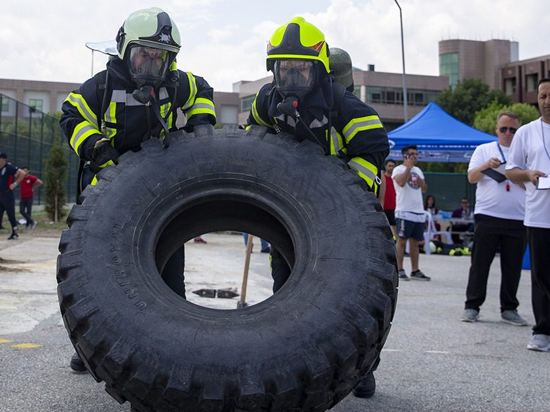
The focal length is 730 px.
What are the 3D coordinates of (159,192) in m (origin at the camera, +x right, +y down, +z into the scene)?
(-0.47, -0.06, 2.98)

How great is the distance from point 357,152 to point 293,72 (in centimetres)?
51

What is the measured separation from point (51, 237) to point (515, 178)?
12611 mm

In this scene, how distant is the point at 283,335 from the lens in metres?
2.57

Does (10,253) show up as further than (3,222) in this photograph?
No

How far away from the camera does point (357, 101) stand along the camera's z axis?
3.69m

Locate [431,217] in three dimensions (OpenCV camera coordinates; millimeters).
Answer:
(3648, 267, 17243)

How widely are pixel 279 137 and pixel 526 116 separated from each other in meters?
57.8

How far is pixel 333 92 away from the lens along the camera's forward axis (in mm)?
3646

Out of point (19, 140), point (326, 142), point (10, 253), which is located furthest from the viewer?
point (19, 140)

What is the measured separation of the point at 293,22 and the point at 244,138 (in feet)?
2.47

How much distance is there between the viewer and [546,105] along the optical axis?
213 inches

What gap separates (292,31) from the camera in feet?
11.5

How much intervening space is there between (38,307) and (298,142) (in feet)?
12.7

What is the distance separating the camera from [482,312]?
287 inches

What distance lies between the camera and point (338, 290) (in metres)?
2.71

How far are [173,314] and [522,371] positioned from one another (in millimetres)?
2779

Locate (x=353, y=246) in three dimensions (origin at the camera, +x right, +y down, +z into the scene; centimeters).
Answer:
(30, 15, 282)

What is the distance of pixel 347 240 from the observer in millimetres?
2838

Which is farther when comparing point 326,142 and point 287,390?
point 326,142

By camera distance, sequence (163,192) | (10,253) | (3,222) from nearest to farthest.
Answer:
(163,192) < (10,253) < (3,222)

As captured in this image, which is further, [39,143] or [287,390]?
[39,143]

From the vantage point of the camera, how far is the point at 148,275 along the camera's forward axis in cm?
283
